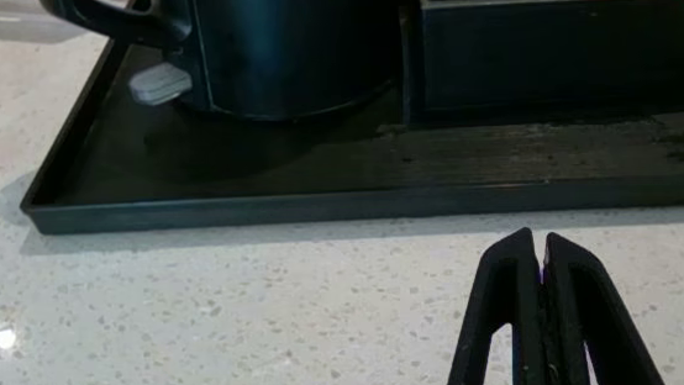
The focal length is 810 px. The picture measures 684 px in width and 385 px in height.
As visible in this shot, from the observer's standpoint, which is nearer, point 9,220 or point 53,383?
point 53,383

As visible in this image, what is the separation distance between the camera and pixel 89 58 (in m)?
0.53

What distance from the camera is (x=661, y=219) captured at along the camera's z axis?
1.207 ft

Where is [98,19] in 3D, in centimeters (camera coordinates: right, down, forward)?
(-11.1, -7.8, 40.6)

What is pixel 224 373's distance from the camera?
312mm

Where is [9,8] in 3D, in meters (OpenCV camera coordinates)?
(-0.215, -0.118, 0.586)

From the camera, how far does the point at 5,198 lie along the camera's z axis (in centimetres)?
41.8

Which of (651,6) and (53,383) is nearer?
(53,383)

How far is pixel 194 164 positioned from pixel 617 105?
23.4 centimetres

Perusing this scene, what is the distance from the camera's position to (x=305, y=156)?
1.391 feet

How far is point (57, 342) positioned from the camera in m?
0.34

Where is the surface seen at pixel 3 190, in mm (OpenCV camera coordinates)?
(-164, 1, 424)

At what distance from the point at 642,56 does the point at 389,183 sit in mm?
165

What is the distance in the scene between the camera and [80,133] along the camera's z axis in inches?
17.48

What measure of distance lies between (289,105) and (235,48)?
0.128ft

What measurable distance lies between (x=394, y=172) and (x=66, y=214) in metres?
0.15

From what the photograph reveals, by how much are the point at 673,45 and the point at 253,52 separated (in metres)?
0.23

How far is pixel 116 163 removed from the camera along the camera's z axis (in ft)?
1.40

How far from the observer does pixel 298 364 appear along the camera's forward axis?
0.31 meters

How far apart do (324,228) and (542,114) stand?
150 mm

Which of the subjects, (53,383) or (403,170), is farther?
(403,170)
